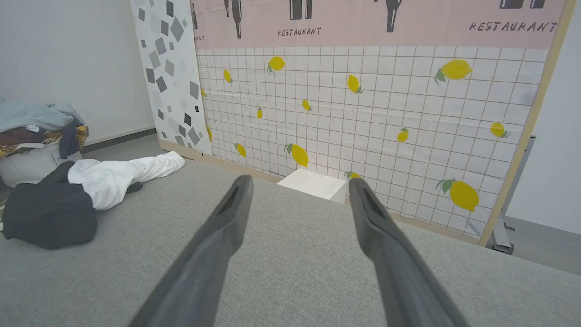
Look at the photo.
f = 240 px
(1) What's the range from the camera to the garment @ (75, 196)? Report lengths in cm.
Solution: 33.9 cm.
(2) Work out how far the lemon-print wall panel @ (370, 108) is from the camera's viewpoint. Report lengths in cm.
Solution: 81.7 cm.
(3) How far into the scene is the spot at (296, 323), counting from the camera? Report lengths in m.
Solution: 0.220 m.
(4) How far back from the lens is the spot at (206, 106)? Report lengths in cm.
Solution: 127.6 cm.
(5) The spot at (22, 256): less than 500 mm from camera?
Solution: Yes.
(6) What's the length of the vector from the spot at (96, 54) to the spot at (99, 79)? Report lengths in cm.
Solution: 17.0 cm.
